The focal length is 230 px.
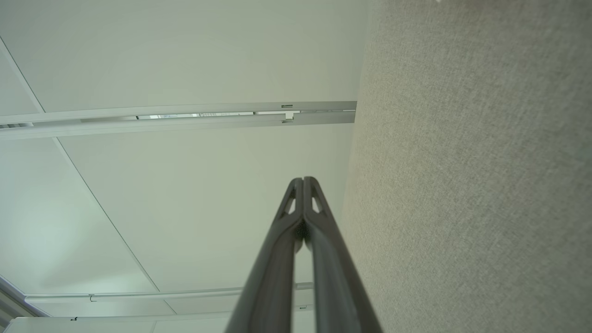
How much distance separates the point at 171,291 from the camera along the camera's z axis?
3.984 ft

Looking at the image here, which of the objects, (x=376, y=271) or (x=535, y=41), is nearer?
(x=535, y=41)

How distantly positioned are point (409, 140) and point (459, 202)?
7.9cm

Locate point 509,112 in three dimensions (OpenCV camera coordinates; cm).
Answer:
(12.0, -3.1, 12.5)

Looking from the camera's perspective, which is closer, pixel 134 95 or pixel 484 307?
pixel 484 307

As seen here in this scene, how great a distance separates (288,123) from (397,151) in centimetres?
53.0

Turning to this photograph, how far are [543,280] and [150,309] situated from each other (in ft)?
5.600

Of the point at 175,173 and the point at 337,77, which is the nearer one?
the point at 337,77

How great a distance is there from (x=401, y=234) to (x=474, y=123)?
14.0cm

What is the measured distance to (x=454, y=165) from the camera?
167 millimetres

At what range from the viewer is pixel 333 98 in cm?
72.1

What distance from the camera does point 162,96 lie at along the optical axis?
0.671 metres

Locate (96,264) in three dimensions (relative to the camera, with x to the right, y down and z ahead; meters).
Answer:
(-0.958, 0.470, 1.059)

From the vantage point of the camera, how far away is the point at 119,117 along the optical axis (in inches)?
27.38

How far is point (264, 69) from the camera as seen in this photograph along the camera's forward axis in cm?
65.6

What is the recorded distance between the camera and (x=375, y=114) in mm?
302

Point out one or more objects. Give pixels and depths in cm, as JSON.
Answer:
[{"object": "table", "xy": [476, 185], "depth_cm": 14.9}]

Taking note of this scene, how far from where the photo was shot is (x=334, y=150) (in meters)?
0.811
